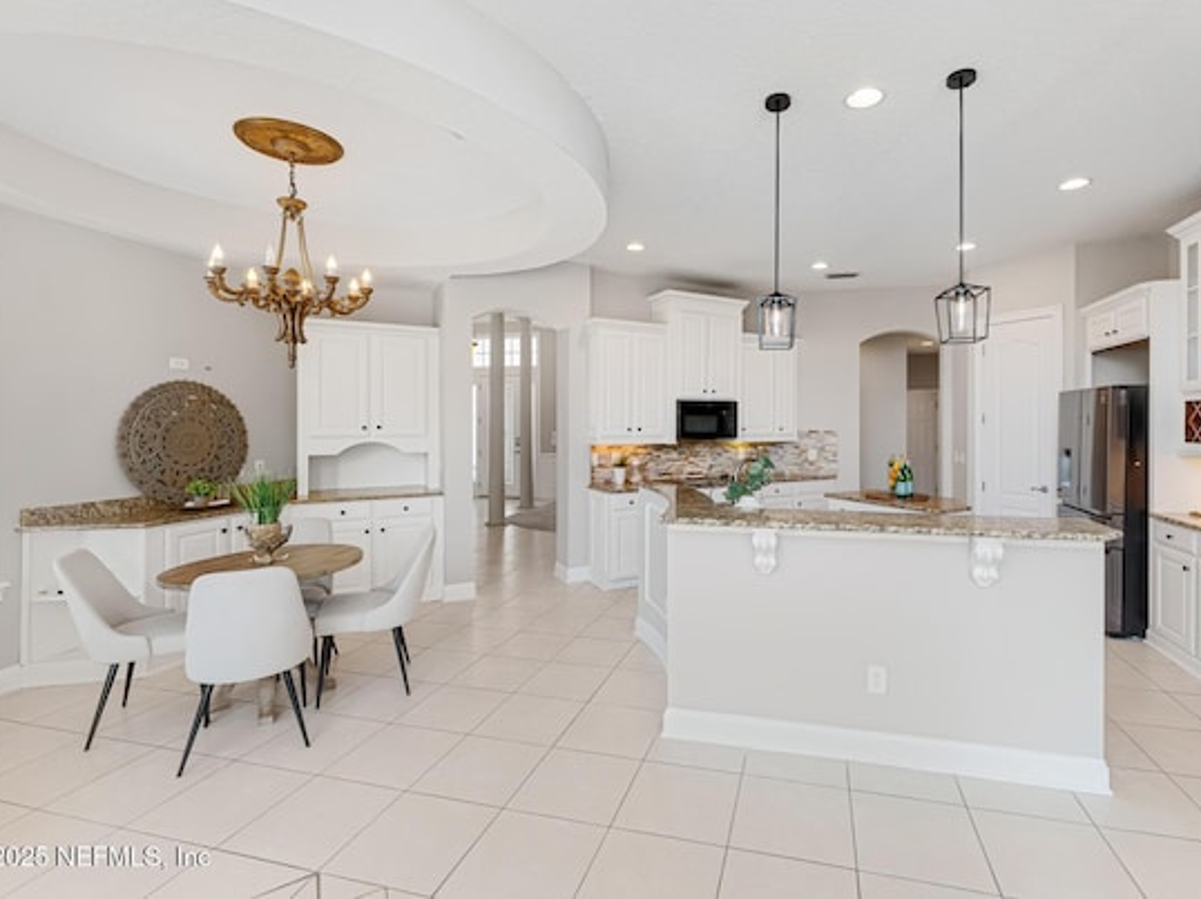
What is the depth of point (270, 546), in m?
3.15
